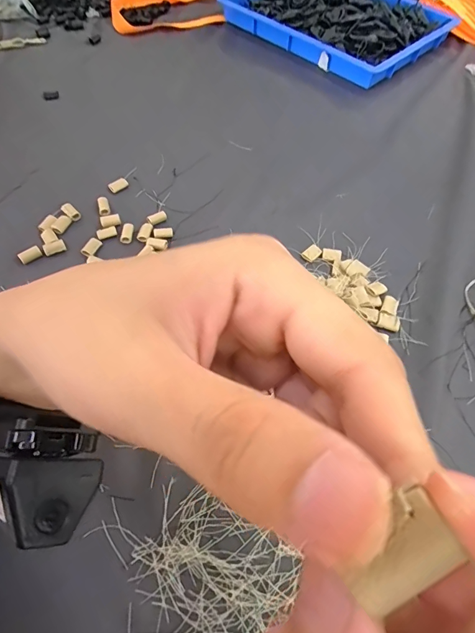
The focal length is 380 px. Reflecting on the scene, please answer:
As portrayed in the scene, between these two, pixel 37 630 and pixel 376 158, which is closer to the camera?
pixel 37 630

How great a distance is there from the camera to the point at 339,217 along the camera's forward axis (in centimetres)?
43.8

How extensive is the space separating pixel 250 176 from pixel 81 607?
1.413 ft

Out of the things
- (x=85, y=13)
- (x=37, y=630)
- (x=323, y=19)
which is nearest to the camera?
(x=37, y=630)

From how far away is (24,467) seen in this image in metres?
0.140

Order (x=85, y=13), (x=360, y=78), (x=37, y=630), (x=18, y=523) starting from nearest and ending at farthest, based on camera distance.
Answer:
(x=18, y=523) → (x=37, y=630) → (x=360, y=78) → (x=85, y=13)

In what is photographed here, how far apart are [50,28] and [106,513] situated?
807 millimetres

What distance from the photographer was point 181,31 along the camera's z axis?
694 millimetres

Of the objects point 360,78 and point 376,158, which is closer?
point 376,158

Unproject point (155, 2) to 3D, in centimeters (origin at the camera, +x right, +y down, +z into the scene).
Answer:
(-16.2, -62.0, 72.3)

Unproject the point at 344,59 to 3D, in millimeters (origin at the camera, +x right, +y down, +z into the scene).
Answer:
(170, -407, 579)

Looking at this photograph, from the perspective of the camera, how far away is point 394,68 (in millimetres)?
590

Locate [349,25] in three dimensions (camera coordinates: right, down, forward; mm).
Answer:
(185, -482, 602)

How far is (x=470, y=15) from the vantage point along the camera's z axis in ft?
2.219

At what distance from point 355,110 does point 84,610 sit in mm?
637

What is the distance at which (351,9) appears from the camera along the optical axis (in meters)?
0.623

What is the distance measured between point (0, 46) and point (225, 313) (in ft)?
2.638

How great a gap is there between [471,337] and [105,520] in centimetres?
34.4

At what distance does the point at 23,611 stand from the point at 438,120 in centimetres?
69.0

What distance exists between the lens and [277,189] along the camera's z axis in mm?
459

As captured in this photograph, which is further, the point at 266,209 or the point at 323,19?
the point at 323,19

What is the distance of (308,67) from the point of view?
62.1 centimetres

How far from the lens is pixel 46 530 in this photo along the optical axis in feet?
0.464
